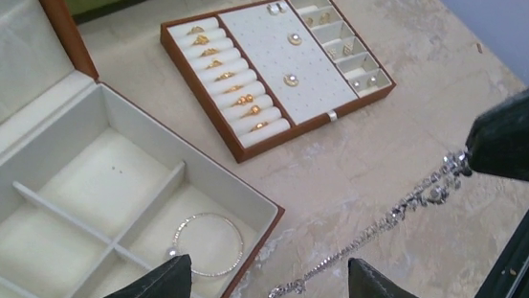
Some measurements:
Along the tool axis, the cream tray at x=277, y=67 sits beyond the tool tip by 28.1 cm.
